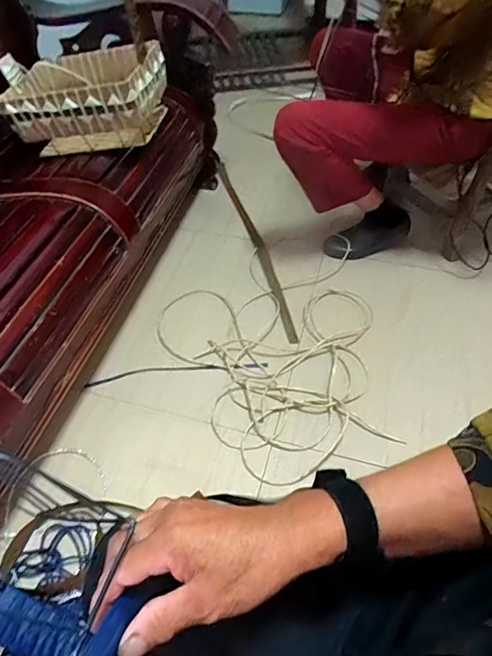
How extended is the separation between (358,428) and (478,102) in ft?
2.436

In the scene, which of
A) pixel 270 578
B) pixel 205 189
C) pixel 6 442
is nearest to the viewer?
pixel 270 578

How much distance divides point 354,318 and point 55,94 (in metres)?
0.865

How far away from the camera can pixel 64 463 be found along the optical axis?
92.9cm

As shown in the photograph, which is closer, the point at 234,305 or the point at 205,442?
the point at 205,442

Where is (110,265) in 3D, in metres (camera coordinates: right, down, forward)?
(-0.299, -0.139, 1.037)

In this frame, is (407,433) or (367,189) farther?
(367,189)

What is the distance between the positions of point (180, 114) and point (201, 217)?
0.321 m

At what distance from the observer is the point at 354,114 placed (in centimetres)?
100.5

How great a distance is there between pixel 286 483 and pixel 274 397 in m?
0.193

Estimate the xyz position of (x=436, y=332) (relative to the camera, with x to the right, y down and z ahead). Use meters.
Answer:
(0.447, 0.010, 1.098)

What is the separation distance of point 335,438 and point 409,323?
36.0 cm

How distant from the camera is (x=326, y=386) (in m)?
1.046

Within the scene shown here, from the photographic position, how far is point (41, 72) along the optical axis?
1178 mm

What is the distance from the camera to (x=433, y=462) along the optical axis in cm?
32.9

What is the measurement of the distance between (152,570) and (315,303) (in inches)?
38.81

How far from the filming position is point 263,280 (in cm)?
128.5

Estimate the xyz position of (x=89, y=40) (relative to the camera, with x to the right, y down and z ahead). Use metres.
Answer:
(-0.451, -0.827, 1.333)

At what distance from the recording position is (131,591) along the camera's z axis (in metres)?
0.299

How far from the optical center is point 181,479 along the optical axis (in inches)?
36.11

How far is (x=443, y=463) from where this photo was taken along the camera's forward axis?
32.5 centimetres

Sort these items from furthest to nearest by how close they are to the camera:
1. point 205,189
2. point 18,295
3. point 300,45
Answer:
point 300,45, point 205,189, point 18,295

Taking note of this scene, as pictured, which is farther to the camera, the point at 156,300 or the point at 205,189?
the point at 205,189
